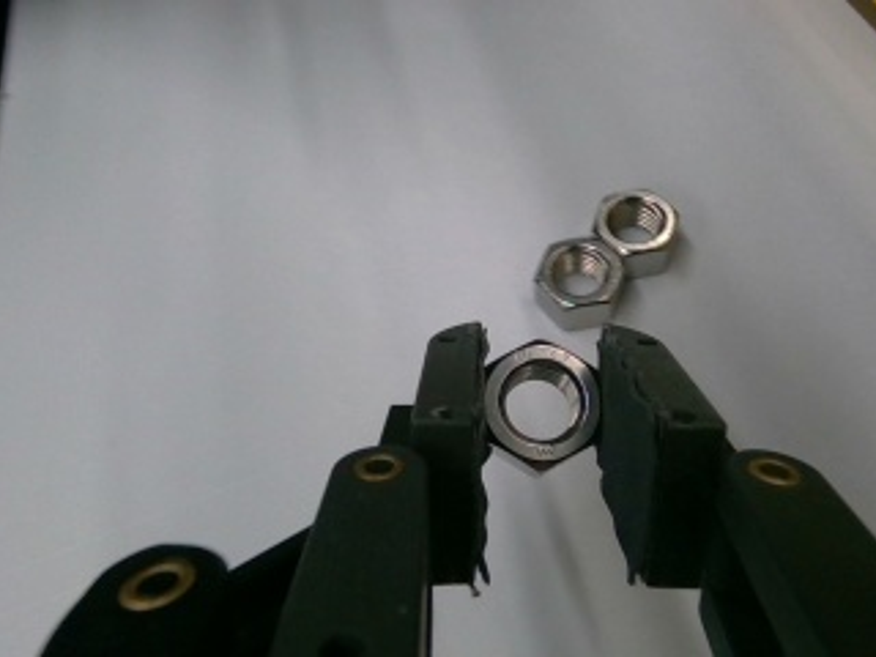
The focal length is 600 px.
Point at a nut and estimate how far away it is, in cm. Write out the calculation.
Pixel: (636, 217)
Edges: (636, 190), (636, 275)
Span in the image = 275 − 190 = 85 px
Real span ≈ 2.2 cm
Distance from the camera = focal length × real span ÷ span in the image = 600 × 2.2 ÷ 85 = 15.5 cm
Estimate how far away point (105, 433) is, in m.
0.16
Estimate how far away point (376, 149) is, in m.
0.20
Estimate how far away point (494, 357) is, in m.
0.16
